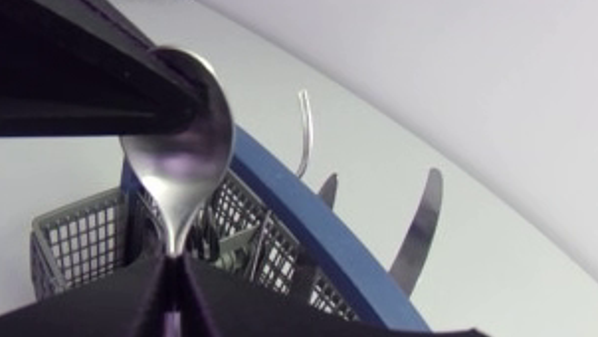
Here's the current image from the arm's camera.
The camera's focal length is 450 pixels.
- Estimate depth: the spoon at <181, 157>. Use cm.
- 10.4 centimeters
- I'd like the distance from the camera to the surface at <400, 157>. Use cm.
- 64.8 centimeters
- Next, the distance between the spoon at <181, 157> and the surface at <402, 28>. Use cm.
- 64.9 centimeters
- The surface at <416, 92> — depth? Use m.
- 0.707 meters
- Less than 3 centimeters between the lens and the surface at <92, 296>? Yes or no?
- No
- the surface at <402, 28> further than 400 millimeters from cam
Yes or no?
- Yes
